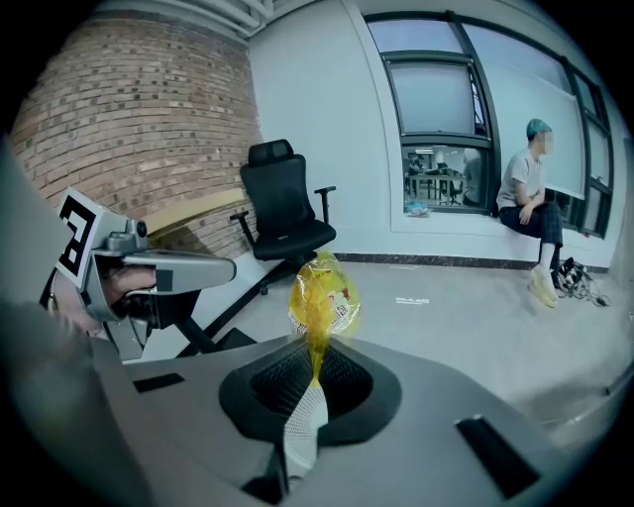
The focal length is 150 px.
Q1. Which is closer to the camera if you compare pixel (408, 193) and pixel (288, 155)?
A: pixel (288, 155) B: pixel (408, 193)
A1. A

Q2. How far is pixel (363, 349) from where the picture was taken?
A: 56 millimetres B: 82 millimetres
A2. B

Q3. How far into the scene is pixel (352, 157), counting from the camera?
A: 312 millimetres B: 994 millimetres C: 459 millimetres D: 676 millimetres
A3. B

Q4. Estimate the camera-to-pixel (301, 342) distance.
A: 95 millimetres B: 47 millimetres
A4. A

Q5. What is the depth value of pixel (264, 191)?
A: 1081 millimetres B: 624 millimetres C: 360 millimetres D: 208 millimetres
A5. A

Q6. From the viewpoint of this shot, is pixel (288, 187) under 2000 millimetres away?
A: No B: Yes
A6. B

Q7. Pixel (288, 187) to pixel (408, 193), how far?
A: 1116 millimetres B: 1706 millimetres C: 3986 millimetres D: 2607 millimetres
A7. A

